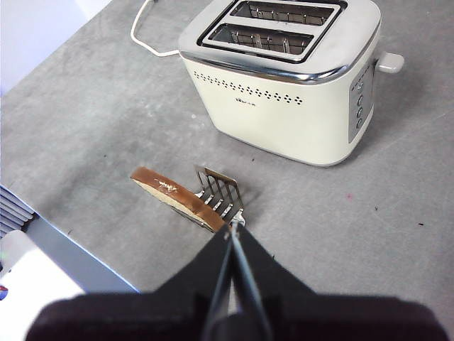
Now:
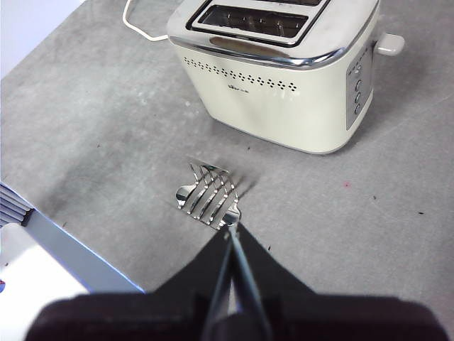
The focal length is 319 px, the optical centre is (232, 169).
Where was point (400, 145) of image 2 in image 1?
[400, 159]
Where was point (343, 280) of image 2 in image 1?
[346, 289]
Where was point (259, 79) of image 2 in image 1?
[267, 93]
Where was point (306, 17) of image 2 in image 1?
[312, 36]
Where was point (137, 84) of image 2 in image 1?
[144, 97]
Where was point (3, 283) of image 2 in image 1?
[6, 289]
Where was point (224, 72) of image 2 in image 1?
[232, 86]
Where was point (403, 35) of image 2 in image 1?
[402, 54]
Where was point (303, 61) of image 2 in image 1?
[308, 76]
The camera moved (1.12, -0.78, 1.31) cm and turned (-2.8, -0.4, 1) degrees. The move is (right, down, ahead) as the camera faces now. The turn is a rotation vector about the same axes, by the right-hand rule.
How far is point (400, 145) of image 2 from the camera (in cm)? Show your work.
In image 1: (400, 159)
Lens distortion: small
Corrected for the turn = (400, 159) rotated by (2.8, 0.4, -1) degrees = (403, 140)
Shift in y = 140 - 145 = -5 px, too small to triangulate
Depth ~ 43.4 cm
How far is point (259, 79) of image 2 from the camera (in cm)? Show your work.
In image 1: (267, 93)
Lens distortion: small
Corrected for the turn = (267, 93) rotated by (2.8, 0.4, -1) degrees = (268, 76)
Shift in x = 268 - 259 = 9 px, too small to triangulate
Depth ~ 36.3 cm
